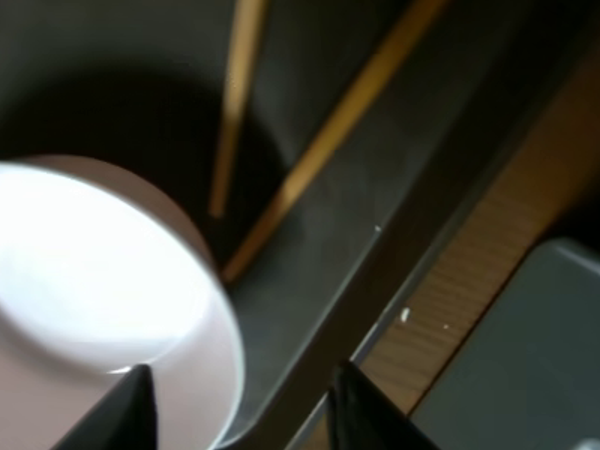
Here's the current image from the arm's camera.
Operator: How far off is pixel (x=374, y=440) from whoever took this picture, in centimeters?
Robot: The depth is 6.7 centimeters.
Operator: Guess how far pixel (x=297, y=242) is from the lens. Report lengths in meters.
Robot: Its depth is about 0.171 meters.
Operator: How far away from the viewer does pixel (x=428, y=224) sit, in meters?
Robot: Around 0.172 meters.
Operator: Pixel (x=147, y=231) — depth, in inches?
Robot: I'd estimate 6.1 inches.
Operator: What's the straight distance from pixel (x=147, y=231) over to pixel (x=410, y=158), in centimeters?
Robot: Close to 8.8 centimeters.
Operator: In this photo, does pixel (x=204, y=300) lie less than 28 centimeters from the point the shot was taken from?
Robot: Yes.
